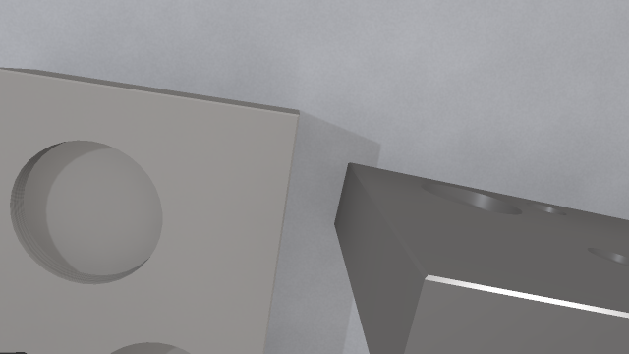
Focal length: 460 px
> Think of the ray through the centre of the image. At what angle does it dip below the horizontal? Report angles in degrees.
approx. 78°
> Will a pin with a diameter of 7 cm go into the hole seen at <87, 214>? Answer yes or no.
no
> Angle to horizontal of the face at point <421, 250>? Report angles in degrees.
approx. 90°
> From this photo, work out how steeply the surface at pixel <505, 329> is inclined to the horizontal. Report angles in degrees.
approx. 0°
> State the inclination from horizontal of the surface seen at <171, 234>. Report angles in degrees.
approx. 0°
